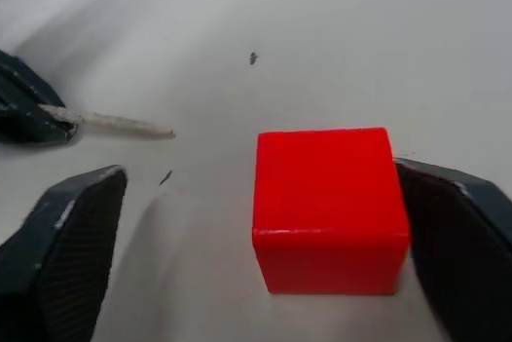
grip width for the red block located at (328, 209)	0.029 m.
sensor-to-red block located at (328, 209) distance	0.077 m.
